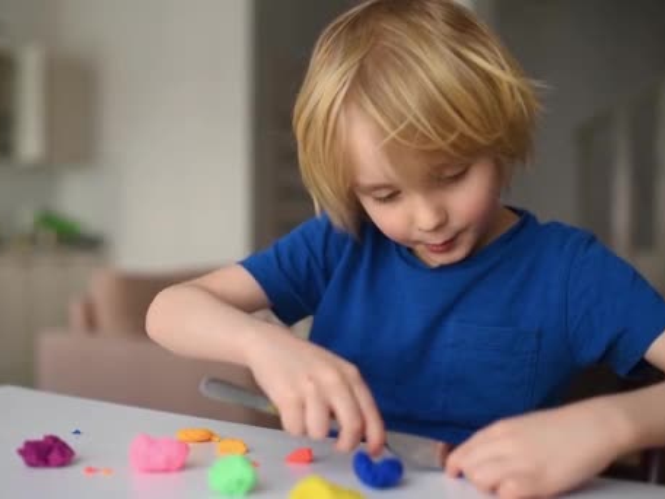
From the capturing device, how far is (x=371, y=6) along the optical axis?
79 cm

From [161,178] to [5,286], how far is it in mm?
1095

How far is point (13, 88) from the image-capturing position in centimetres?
521

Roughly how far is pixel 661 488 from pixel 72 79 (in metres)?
5.46

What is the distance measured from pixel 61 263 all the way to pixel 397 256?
4594 millimetres

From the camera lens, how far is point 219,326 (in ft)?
2.32

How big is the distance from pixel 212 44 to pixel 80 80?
1040mm

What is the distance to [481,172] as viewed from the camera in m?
0.74

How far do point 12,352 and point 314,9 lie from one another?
104 inches

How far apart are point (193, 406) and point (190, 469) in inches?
62.3

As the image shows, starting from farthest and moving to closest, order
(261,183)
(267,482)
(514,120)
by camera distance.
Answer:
1. (261,183)
2. (514,120)
3. (267,482)

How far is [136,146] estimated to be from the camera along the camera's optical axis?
214 inches

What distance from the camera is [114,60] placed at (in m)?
5.54

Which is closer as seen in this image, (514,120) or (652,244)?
(514,120)

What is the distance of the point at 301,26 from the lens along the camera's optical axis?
5263 mm

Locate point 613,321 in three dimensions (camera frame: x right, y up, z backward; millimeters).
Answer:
(241, -62, -775)

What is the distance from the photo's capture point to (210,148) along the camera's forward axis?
5100mm

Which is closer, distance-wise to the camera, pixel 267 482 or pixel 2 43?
pixel 267 482

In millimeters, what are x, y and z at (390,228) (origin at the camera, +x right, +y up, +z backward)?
(48, 18, -757)

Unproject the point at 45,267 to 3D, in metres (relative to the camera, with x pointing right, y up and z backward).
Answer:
(-1.64, -0.10, -5.09)

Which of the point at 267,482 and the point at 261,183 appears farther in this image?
the point at 261,183

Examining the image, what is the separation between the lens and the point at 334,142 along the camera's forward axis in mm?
736

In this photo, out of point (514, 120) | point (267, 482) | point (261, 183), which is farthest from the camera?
point (261, 183)
